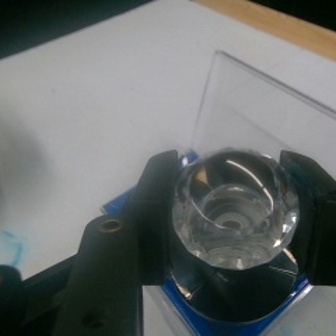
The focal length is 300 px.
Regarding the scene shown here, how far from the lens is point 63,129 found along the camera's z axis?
32.0cm

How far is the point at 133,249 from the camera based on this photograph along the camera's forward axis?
66mm

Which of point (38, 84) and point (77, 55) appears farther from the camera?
point (77, 55)

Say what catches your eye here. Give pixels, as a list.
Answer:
- faceted clear stamp [233, 207]

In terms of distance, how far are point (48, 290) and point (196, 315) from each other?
4.73 inches

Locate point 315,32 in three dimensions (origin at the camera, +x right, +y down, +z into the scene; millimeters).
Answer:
(215, -197, 418)

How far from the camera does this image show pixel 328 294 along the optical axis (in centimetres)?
17.6

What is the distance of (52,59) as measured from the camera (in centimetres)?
42.1

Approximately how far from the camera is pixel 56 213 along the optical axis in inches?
9.89

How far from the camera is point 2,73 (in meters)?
0.412

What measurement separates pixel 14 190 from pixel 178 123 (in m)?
0.156

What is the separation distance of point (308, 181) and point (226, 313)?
0.045 metres

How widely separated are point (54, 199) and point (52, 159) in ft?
0.161

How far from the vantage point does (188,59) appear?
37.9 centimetres

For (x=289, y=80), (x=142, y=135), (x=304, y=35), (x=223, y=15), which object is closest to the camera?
(x=142, y=135)

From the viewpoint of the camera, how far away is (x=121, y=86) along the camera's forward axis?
35.9 centimetres

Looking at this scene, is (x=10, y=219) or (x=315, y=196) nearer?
(x=315, y=196)

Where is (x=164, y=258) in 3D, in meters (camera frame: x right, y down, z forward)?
(-0.001, 0.024, 0.081)
